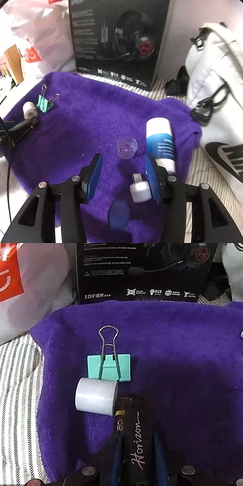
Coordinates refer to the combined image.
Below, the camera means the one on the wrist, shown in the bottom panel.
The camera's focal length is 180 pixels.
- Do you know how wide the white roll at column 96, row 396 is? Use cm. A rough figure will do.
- 3 cm
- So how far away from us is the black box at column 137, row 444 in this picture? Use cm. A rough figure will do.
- 11 cm
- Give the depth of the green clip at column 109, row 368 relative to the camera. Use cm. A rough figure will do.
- 17 cm
